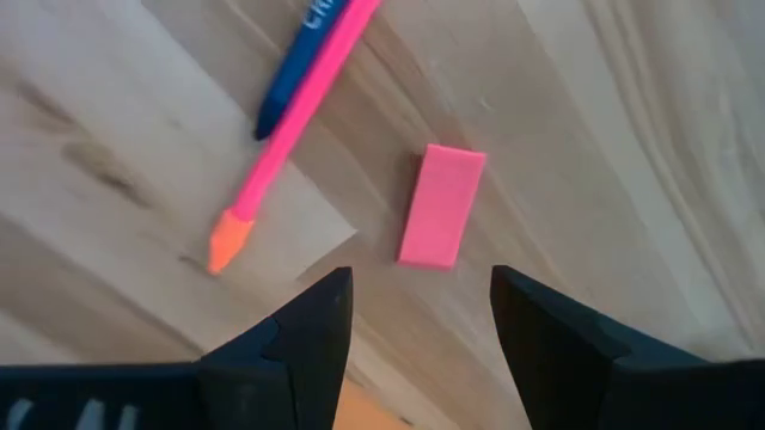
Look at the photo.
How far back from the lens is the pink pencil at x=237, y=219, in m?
It's roughly 0.138 m from the lens.
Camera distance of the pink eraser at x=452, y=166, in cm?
Maybe 13.8 cm.
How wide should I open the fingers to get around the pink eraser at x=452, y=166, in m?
My estimate is 0.021 m.
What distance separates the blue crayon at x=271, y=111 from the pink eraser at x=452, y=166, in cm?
I get 6.3 cm.
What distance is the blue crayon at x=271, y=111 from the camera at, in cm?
Approximately 12.4 cm.
